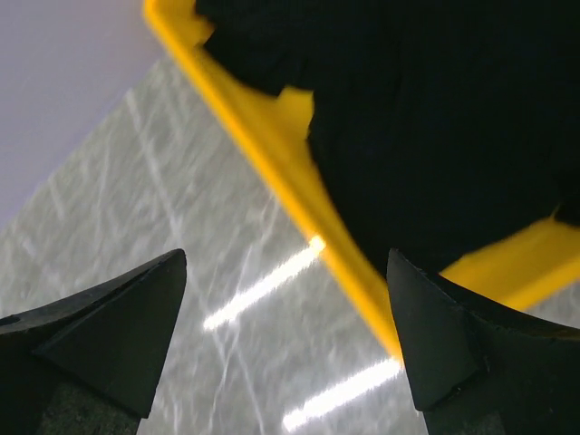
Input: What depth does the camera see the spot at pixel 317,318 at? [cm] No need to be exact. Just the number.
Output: 33
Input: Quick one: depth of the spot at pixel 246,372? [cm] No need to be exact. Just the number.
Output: 36
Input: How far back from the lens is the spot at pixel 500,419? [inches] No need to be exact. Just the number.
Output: 3
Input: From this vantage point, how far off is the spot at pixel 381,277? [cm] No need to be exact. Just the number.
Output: 29
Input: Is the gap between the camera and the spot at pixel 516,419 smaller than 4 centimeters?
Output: no
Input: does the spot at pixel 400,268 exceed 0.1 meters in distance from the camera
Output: yes
